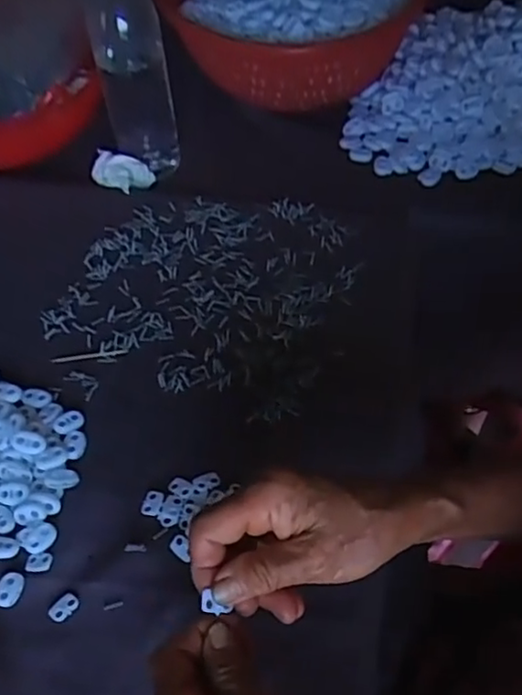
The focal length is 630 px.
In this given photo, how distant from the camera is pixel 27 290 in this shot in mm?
555

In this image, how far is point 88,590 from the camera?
15.25 inches

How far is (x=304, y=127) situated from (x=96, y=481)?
0.427 meters

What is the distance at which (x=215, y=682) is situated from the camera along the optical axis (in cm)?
26.2

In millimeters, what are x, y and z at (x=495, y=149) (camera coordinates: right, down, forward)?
(227, -175, 655)

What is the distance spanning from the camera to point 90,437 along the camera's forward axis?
1.528ft

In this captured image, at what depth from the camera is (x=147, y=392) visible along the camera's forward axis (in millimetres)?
491

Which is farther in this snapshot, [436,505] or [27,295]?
[27,295]

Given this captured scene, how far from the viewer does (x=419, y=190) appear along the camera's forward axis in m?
0.642

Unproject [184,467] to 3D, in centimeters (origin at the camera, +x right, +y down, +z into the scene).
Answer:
(-5.3, 8.9, 44.4)

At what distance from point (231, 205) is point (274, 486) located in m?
0.378

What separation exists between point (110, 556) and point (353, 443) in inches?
7.14

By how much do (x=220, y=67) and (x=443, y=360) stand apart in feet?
1.138

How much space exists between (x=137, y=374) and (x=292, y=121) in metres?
0.334

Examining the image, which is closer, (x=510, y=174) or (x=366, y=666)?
(x=366, y=666)

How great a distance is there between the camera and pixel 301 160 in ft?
2.259

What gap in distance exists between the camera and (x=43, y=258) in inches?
22.75

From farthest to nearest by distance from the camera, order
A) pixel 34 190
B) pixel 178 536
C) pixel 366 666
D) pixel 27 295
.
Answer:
pixel 34 190, pixel 27 295, pixel 178 536, pixel 366 666

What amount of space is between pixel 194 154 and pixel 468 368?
1.165 feet

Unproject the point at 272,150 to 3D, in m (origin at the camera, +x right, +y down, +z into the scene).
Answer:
(0.016, -0.176, 0.689)

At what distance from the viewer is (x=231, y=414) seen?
475 mm

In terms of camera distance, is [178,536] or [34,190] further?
[34,190]

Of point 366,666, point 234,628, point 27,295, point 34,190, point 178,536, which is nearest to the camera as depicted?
point 234,628
